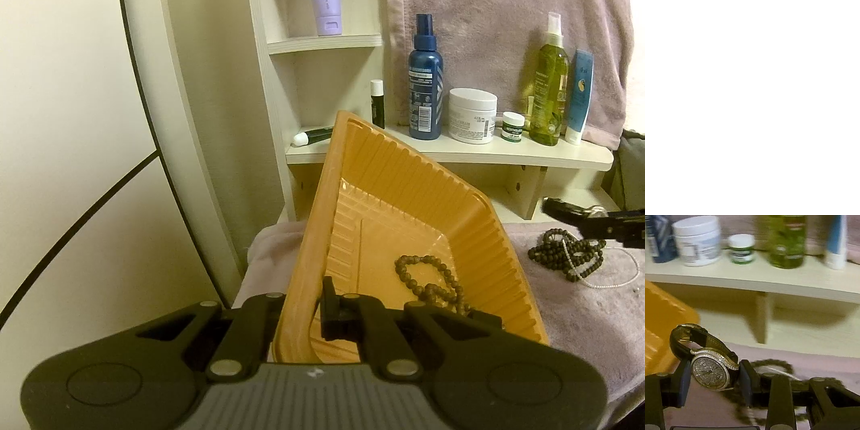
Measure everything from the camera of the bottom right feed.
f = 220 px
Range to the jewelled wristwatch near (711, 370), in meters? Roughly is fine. About 0.12 m.
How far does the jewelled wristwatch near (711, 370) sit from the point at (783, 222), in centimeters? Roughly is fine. About 19 cm.
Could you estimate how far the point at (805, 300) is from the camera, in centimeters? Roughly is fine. About 36 cm.
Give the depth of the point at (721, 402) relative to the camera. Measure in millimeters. About 233 mm.
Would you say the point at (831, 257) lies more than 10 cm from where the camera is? Yes.
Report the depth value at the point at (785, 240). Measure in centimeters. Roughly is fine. About 24 cm.
